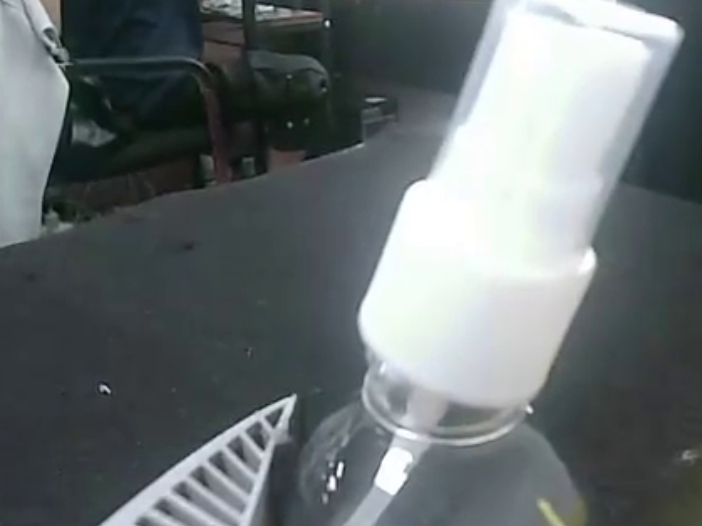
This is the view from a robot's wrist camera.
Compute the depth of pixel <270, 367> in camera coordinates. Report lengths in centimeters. 30.4 cm, roughly.
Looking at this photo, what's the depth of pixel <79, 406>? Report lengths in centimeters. 28.4 cm, roughly.
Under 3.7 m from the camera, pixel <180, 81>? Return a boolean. true
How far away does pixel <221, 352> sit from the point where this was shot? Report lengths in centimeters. Looks like 31.4 cm.
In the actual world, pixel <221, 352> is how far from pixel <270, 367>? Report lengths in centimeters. They're about 2.4 cm apart.
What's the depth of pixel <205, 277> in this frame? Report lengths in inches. I'd say 14.9 in.
